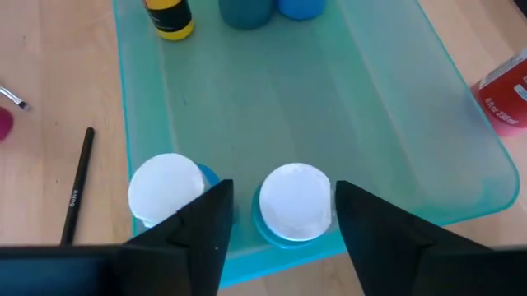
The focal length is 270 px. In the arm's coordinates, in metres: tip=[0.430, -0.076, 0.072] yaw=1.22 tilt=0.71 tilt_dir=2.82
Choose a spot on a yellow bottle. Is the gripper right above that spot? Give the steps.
Yellow bottle: pixel (169, 19)
Where the gripper would land: (288, 191)
Error right in the image ≈ -0.086 m
Error up in the image ≈ 0.145 m
Image right, in the arm's axes = (cos(yaw), sin(yaw)) = (cos(1.22), sin(1.22)) = (0.344, 0.939)
Image up, in the arm's axes = (-sin(yaw), cos(yaw)) = (-0.939, 0.344)
Move = error right × image right + error up × image up = -0.086 × (0.344, 0.939) + 0.145 × (-0.939, 0.344) = (-0.166, -0.031) m
New position = tip + move = (0.430, -0.076) + (-0.166, -0.031) = (0.264, -0.107) m
Length of the move = √((-0.166)² + (-0.031)²) = 0.169 m
Lined up (within 0.02 m)? 0.169 ≥ 0.02, so no
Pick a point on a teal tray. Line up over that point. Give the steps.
Teal tray: pixel (395, 107)
Where the gripper would land: (288, 191)
Error right in the image ≈ 0.094 m
Error up in the image ≈ 0.083 m
Image right, in the arm's axes = (cos(yaw), sin(yaw)) = (cos(1.22), sin(1.22)) = (0.344, 0.939)
Image up, in the arm's axes = (-sin(yaw), cos(yaw)) = (-0.939, 0.344)
Move = error right × image right + error up × image up = 0.094 × (0.344, 0.939) + 0.083 × (-0.939, 0.344) = (-0.046, 0.117) m
New position = tip + move = (0.430, -0.076) + (-0.046, 0.117) = (0.384, 0.041) m
Length of the move = √((-0.046)² + 0.117²) = 0.126 m
Lined up before moving (within 0.02 m)? 0.126 ≥ 0.02, so no
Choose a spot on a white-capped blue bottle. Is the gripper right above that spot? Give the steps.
White-capped blue bottle: pixel (294, 205)
Where the gripper would land: (288, 191)
Error right in the image ≈ 0.001 m
Error up in the image ≈ -0.007 m
Image right, in the arm's axes = (cos(yaw), sin(yaw)) = (cos(1.22), sin(1.22)) = (0.344, 0.939)
Image up, in the arm's axes = (-sin(yaw), cos(yaw)) = (-0.939, 0.344)
Move = error right × image right + error up × image up = 0.001 × (0.344, 0.939) + (-0.007) × (-0.939, 0.344) = (0.007, -0.001) m
New position = tip + move = (0.430, -0.076) + (0.007, -0.001) = (0.437, -0.077) m
Length of the move = √(0.007² + (-0.001)²) = 0.007 m
Lined up (within 0.02 m)? 0.007 < 0.02, so yes
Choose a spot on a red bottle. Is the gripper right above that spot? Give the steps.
Red bottle: pixel (503, 94)
Where the gripper would land: (288, 191)
Error right in the image ≈ 0.152 m
Error up in the image ≈ 0.077 m
Image right, in the arm's axes = (cos(yaw), sin(yaw)) = (cos(1.22), sin(1.22)) = (0.344, 0.939)
Image up, in the arm's axes = (-sin(yaw), cos(yaw)) = (-0.939, 0.344)
Move = error right × image right + error up × image up = 0.152 × (0.344, 0.939) + 0.077 × (-0.939, 0.344) = (-0.020, 0.169) m
New position = tip + move = (0.430, -0.076) + (-0.020, 0.169) = (0.410, 0.093) m
Length of the move = √((-0.020)² + 0.169²) = 0.170 m
Lined up (within 0.02 m)? 0.170 ≥ 0.02, so no
